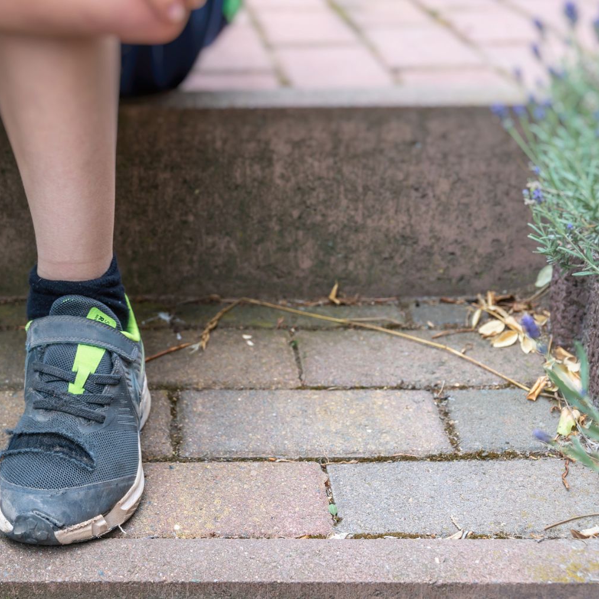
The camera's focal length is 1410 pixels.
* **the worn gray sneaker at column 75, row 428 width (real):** 8 centimetres
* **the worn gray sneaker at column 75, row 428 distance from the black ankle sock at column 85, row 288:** 11 centimetres
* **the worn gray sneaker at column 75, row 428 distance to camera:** 98 centimetres
